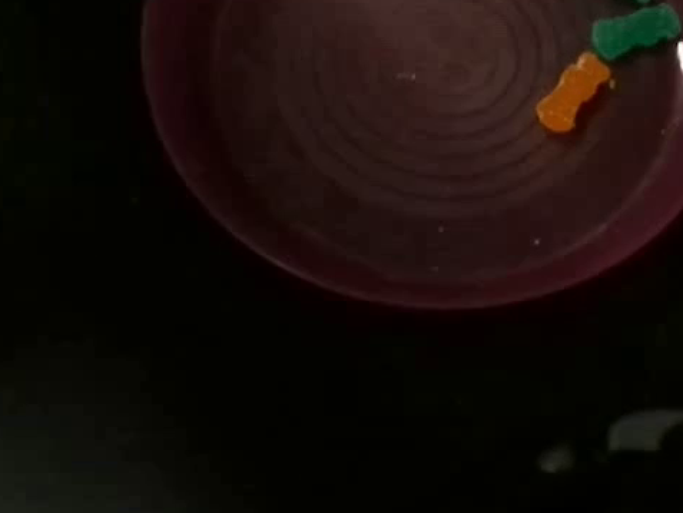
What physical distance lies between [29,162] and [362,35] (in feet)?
0.365

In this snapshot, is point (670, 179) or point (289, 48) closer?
point (670, 179)

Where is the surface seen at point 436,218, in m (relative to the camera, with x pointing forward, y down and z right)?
(0.330, -0.012, 0.030)

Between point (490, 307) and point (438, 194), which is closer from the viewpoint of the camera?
point (490, 307)

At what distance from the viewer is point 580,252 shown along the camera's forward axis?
12.50 inches

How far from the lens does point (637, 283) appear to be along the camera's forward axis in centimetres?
31.6

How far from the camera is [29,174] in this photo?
1.146 feet

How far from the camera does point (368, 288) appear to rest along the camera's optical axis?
315 millimetres

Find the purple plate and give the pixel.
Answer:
(388, 188)

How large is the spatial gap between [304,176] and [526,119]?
0.073 m

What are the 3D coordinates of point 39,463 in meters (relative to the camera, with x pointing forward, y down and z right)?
(0.319, 0.059, -0.084)

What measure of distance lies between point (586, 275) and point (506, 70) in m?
0.080

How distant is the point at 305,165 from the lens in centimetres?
34.0

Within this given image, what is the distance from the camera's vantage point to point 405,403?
312 millimetres

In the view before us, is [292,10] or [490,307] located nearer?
[490,307]

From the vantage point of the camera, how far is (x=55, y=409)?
32.3cm

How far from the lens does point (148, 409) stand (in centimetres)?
32.0
